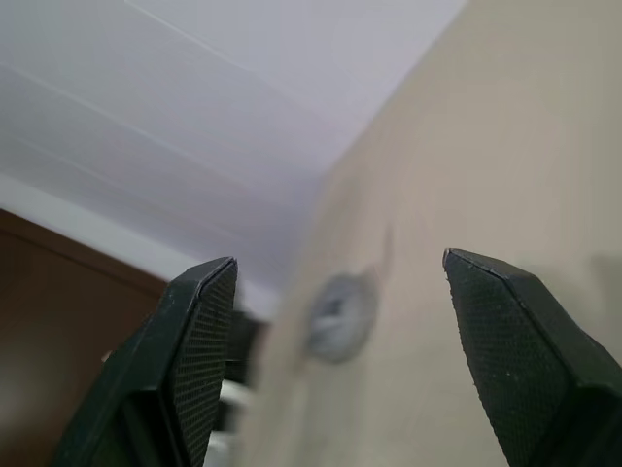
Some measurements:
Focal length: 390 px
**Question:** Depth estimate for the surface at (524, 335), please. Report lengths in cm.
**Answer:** around 6.7 cm

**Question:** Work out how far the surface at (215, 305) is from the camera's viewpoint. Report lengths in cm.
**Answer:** around 8.3 cm

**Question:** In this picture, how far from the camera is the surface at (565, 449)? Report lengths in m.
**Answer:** around 0.061 m

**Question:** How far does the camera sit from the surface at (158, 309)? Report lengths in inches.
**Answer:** around 2.8 in

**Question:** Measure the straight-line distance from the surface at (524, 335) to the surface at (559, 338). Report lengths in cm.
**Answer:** around 0.6 cm

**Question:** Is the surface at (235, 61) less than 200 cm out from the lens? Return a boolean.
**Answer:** true

